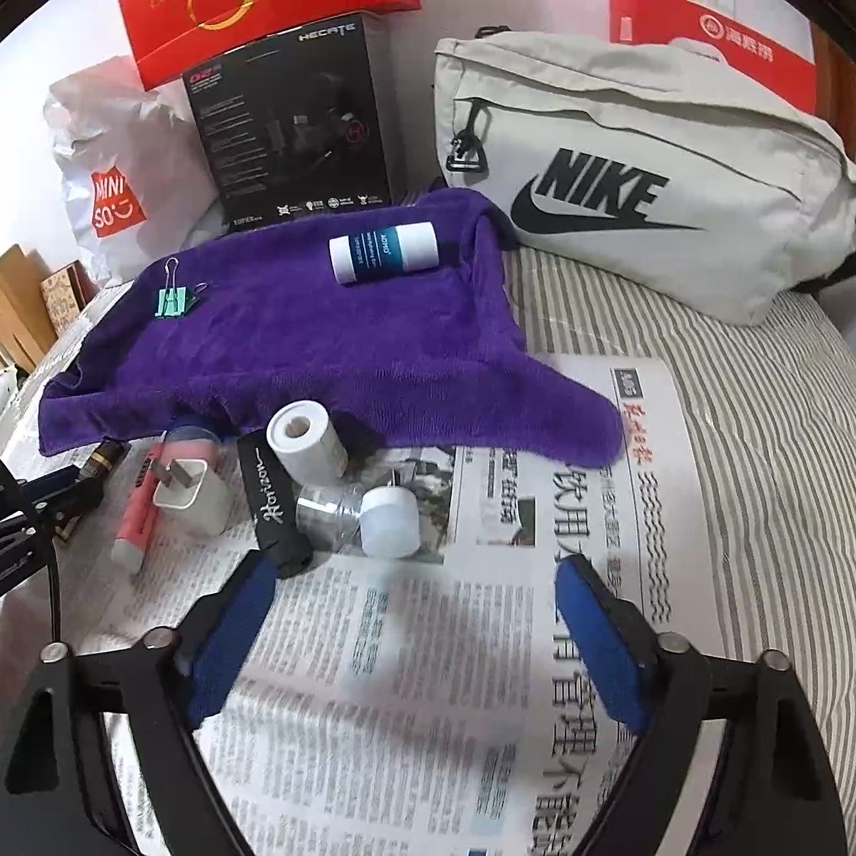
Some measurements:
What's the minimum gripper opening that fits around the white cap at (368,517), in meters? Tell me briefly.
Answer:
In reality, the white cap at (368,517) is 0.023 m wide.
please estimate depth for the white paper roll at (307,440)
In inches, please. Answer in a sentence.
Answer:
Relative to the camera, the white paper roll at (307,440) sits at a depth of 6.4 in.
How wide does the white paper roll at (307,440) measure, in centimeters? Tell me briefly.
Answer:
The white paper roll at (307,440) measures 2.7 cm across.
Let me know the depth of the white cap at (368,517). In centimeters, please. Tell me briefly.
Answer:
The depth of the white cap at (368,517) is 15.0 cm.
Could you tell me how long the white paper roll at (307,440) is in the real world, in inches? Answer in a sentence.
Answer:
The maximum extent of the white paper roll at (307,440) is roughly 1.7 in.
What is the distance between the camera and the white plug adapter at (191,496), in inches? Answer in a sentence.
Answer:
The z-distance from the camera to the white plug adapter at (191,496) is 6.2 in.
